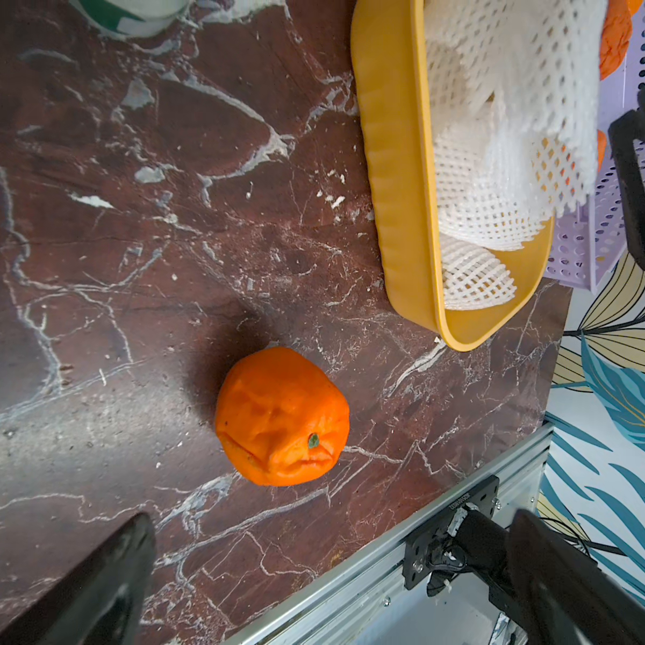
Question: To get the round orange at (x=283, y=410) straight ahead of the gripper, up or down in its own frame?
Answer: down

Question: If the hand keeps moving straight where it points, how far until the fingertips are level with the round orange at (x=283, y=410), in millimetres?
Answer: 85 mm

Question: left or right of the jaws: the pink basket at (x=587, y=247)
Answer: right

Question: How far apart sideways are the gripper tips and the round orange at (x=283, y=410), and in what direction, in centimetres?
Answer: left: 2.4 cm

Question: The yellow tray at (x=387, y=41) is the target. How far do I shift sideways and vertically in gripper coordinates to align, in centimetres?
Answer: right: 3.0 cm, then up: 12.6 cm

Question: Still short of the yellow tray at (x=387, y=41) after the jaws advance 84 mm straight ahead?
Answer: yes

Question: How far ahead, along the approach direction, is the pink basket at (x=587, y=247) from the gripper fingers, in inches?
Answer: 10.9 in

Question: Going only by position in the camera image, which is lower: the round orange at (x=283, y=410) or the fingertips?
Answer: the fingertips

